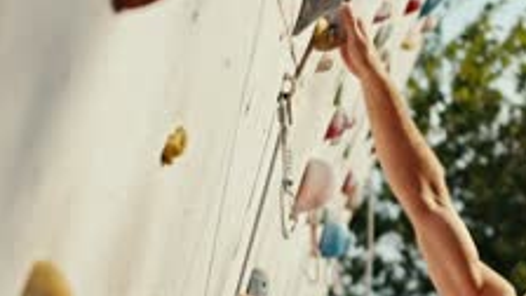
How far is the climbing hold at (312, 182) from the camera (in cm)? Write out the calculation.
Edges: (318, 158), (301, 214)
Actual size: about 11.1 cm
Size in the image = sqrt((318 - 301)^2 + (214 - 158)^2) = 59 px
Focal length: about 1240 px
Distance from the camera = focal length * actual size / size in the image = 1240 * 11.1 / 59 = 233.3 cm
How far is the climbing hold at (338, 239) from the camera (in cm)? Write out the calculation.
Edges: (336, 219), (336, 259)
Actual size: about 9.7 cm
Size in the image = 259 - 219 = 40 px
Distance from the camera = focal length * actual size / size in the image = 1240 * 9.7 / 40 = 300.7 cm
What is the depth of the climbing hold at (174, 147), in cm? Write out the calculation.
Edges: (183, 126), (164, 165)
Actual size: about 4.5 cm
Size in the image = sqrt((183 - 164)^2 + (165 - 126)^2) = 43 px
Distance from the camera = focal length * actual size / size in the image = 1240 * 4.5 / 43 = 129.8 cm
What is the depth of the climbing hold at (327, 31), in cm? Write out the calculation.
Edges: (327, 16), (327, 51)
Actual size: about 6.0 cm
Size in the image = 51 - 16 = 35 px
Distance from the camera = focal length * actual size / size in the image = 1240 * 6.0 / 35 = 212.6 cm
